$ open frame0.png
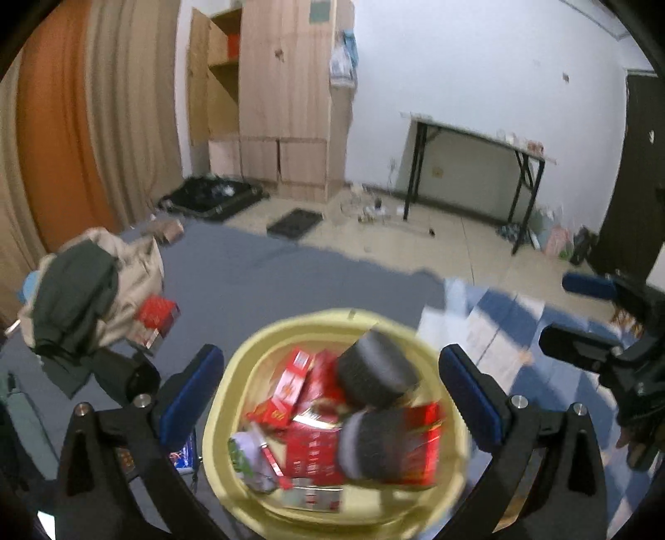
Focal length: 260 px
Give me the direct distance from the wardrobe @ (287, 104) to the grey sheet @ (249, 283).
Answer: I'd say 162.2 cm.
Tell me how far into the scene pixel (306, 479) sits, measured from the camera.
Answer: Somewhere near 17.2 cm.
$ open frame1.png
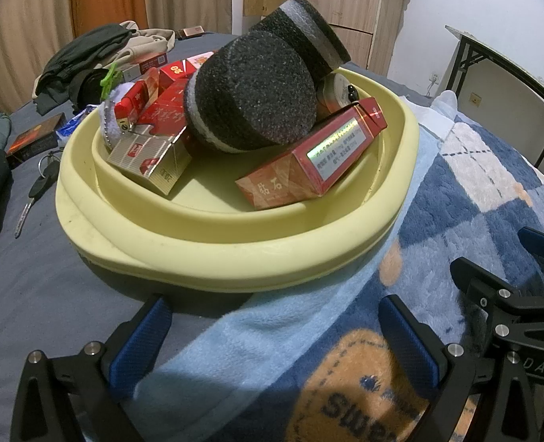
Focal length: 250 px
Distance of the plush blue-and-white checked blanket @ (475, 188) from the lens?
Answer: Roughly 15.7 cm from the viewpoint.
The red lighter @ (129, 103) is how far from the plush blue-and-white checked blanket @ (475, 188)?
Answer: Close to 27.6 cm.
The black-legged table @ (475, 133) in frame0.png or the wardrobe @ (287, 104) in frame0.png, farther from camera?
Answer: The wardrobe is further.
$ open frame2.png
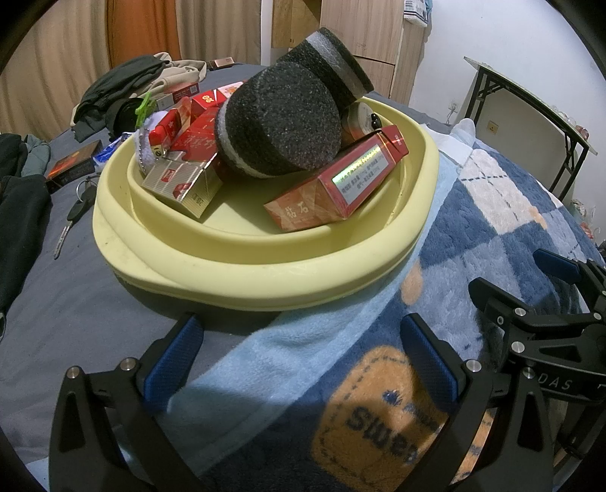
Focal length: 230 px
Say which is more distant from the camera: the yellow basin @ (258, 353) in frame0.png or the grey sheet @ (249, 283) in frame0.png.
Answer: That would be the grey sheet.
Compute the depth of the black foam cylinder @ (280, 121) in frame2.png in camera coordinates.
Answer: I'd estimate 9.8 cm.
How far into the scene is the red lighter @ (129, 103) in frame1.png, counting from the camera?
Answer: Around 13.0 cm.
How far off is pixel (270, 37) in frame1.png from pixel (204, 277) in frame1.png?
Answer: About 11.7 cm, straight-line.
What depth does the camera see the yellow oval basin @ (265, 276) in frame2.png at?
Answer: About 8.3 cm.
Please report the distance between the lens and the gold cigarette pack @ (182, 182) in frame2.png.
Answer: Maybe 12.4 cm.
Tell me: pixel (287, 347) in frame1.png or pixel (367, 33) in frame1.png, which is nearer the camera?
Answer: Pixel (287, 347) in frame1.png, it seems.
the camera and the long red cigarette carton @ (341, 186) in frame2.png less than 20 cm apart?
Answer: Yes.
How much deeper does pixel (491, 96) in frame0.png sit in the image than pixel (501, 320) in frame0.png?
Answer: The gap is 93.8 cm.
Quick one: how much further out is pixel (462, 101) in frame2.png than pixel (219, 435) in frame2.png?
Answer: 121.8 cm farther.
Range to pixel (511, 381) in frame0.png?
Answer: I'd say 26.8 cm.
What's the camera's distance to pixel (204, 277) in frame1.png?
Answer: The depth is 8.2 cm.
